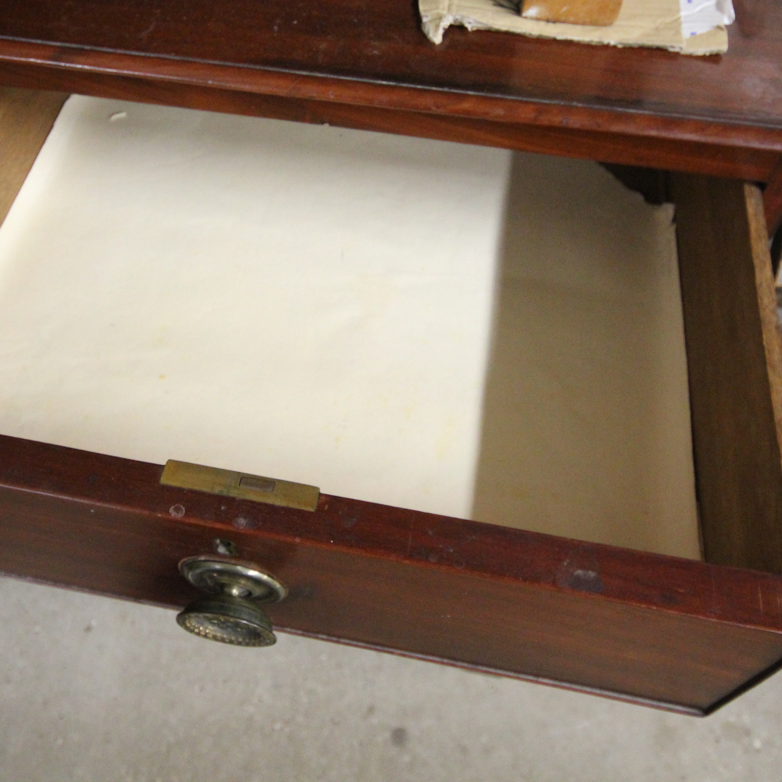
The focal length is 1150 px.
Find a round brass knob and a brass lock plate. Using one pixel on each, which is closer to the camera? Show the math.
Round brass knob: pixel (230, 600), depth ~ 50.5 cm
Brass lock plate: pixel (240, 485), depth ~ 45.5 cm
Depths: 45.5 < 50.5
Closer to the camera: brass lock plate
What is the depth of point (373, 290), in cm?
64.9
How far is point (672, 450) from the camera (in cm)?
57.3
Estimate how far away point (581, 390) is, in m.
0.60
